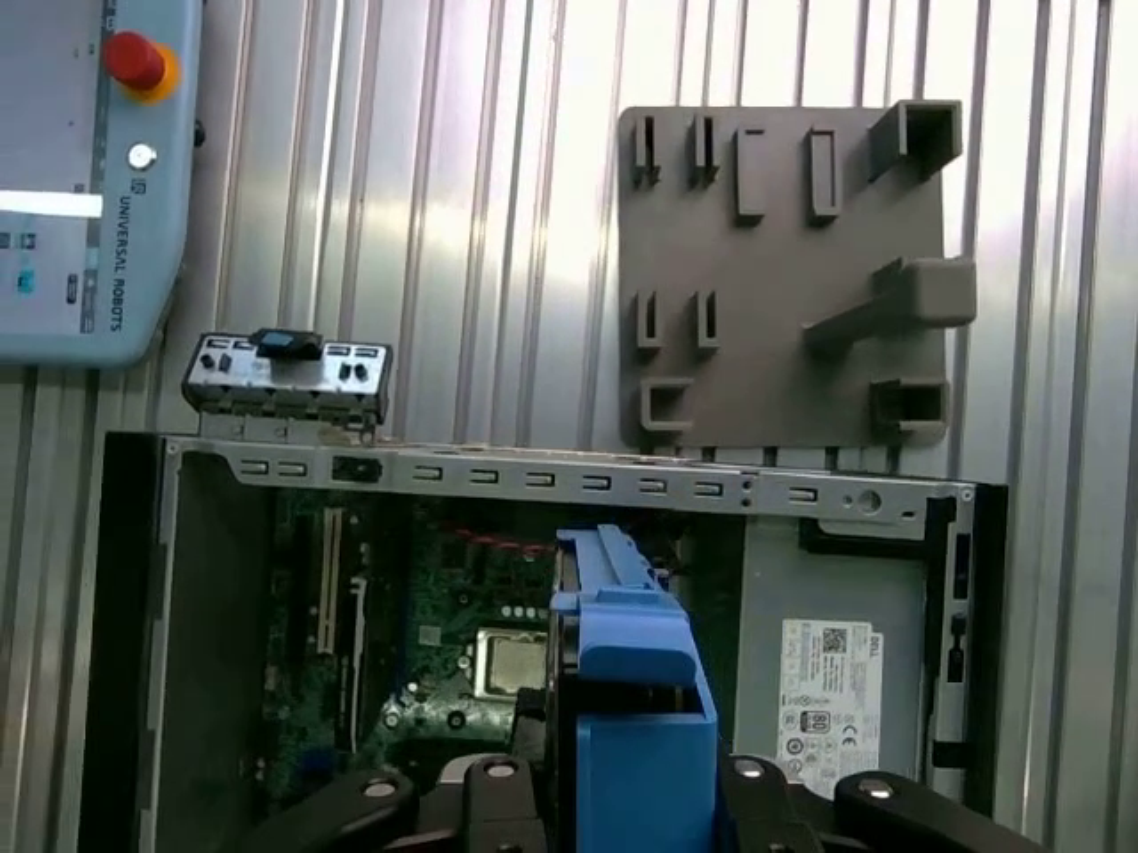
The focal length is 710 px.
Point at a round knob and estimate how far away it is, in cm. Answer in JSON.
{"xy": [132, 61], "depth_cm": 39.0}
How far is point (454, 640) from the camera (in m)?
0.428
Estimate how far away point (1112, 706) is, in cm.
44.9
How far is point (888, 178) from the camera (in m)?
0.445
